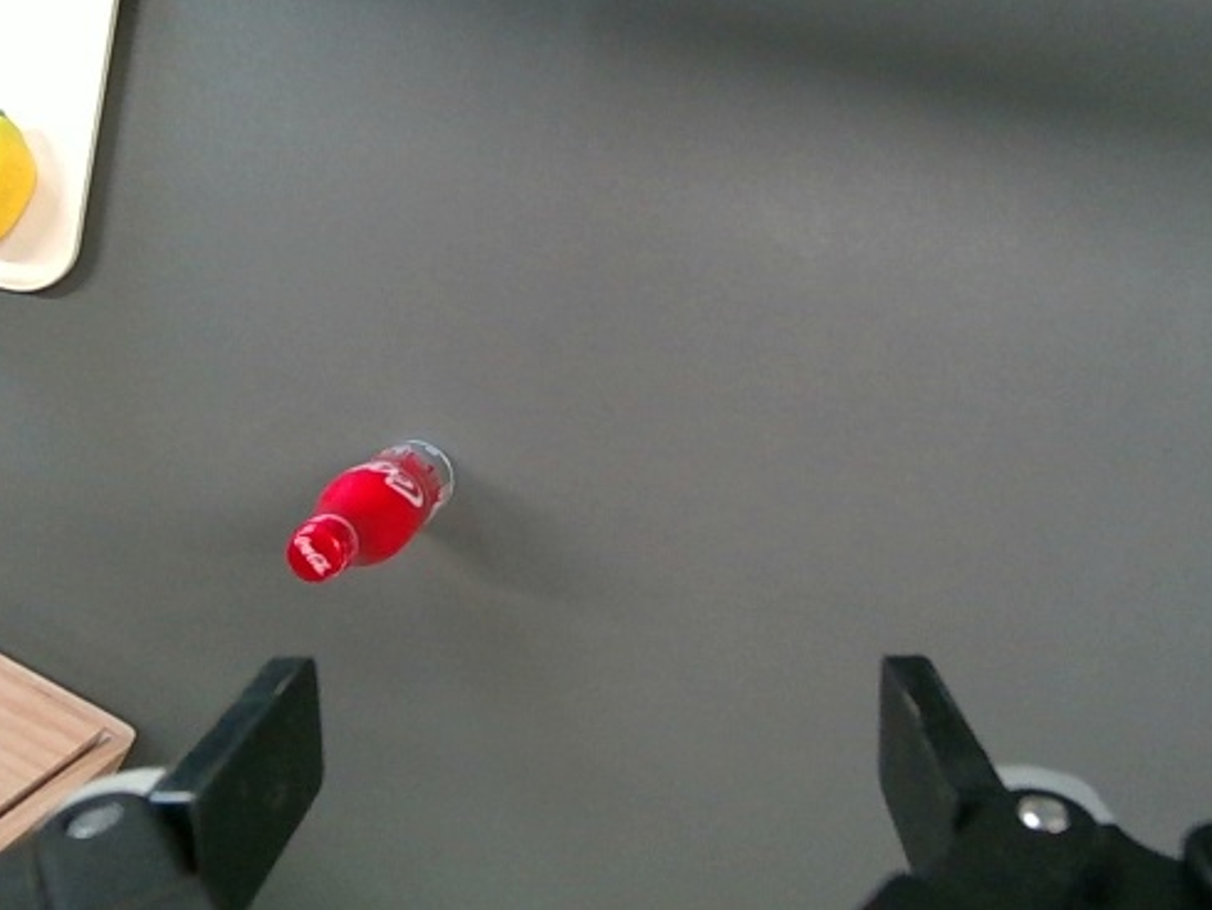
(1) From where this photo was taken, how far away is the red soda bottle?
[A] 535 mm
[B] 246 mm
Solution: A
